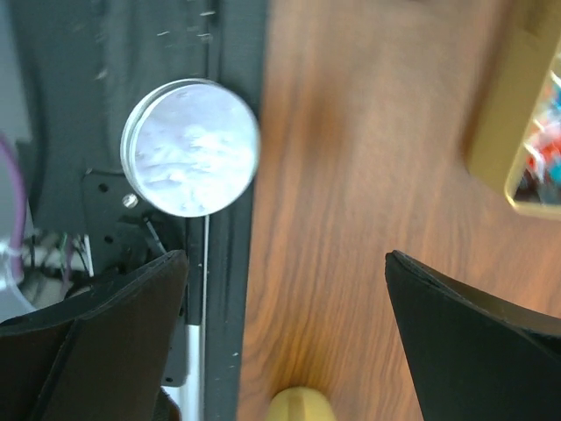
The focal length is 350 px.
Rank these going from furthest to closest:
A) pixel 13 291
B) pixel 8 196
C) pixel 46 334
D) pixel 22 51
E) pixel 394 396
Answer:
pixel 394 396 → pixel 13 291 → pixel 8 196 → pixel 22 51 → pixel 46 334

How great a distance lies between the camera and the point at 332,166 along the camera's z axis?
0.232 m

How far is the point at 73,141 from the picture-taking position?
221 millimetres

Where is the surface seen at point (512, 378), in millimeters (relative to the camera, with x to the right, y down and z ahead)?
(43, 31, 65)

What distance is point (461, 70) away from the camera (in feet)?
0.671

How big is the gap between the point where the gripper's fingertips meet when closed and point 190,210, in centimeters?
10.1

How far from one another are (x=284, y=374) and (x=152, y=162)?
22.7 cm

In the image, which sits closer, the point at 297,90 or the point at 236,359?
the point at 297,90

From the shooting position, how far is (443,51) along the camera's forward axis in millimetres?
201

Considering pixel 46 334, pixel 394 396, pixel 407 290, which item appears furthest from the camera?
pixel 394 396

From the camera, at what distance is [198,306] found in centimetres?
28.5

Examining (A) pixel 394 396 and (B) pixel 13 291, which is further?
(A) pixel 394 396

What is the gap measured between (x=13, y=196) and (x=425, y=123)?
11.14 inches

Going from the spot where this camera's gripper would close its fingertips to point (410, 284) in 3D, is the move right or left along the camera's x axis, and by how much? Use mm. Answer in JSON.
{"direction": "right", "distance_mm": 44}

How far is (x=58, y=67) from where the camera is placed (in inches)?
7.98

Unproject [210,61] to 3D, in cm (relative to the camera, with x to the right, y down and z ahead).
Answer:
(-4.6, -9.3, 20.7)

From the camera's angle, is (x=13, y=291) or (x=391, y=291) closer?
(x=391, y=291)

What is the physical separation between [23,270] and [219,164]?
0.612 feet

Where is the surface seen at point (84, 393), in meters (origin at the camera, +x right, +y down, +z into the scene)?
(-0.046, 0.040, 0.077)

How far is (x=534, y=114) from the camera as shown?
175 millimetres

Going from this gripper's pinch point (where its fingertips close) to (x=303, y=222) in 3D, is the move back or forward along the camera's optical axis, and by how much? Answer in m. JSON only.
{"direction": "forward", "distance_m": 0.102}

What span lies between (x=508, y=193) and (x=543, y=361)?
0.522 feet

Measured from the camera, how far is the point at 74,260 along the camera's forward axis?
0.872ft

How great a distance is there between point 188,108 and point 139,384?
14.8 cm

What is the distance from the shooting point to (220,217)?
272 mm

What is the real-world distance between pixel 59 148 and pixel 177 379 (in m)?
0.217

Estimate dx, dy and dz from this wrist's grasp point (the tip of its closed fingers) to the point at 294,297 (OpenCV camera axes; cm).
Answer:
(0.7, 4.8, 13.1)
